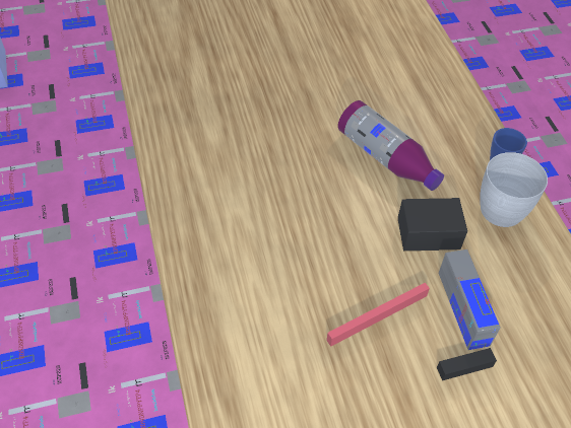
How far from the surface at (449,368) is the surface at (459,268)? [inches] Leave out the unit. 5.2
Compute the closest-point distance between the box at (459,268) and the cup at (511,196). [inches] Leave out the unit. 3.6
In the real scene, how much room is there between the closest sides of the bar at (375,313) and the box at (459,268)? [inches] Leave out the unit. 1.1
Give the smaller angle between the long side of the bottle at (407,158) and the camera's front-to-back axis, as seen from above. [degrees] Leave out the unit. 43
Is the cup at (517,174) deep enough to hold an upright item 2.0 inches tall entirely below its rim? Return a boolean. True
